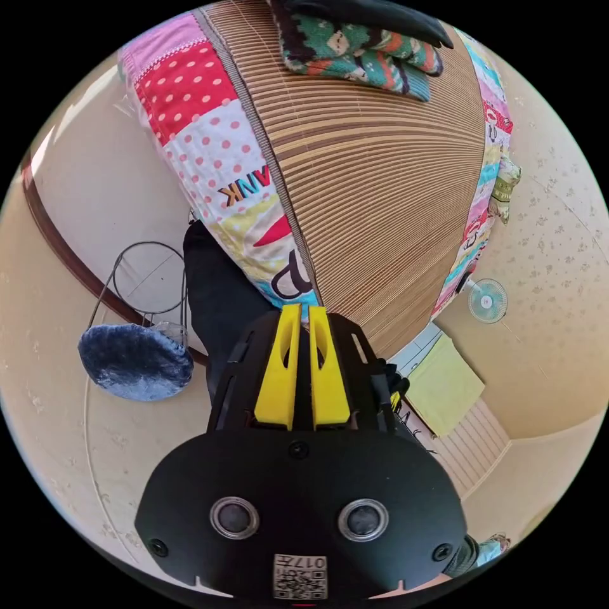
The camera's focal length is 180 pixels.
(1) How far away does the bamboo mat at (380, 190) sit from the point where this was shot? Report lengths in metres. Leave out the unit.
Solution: 0.27
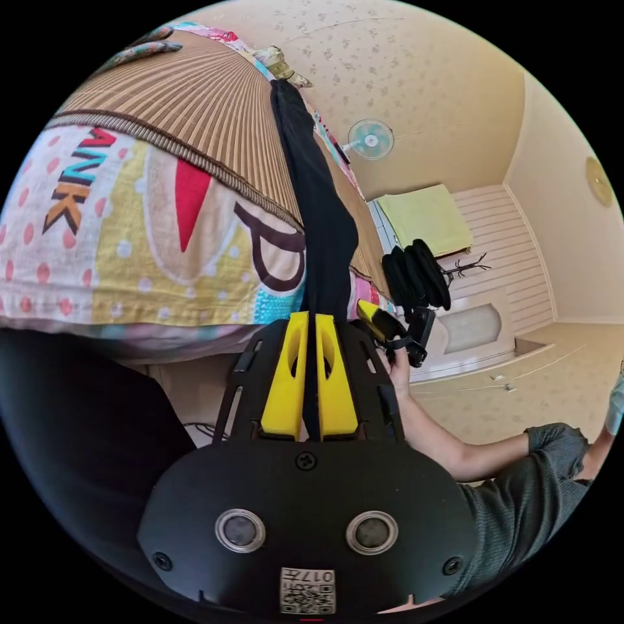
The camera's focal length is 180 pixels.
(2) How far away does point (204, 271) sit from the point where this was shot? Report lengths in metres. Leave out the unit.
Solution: 0.11
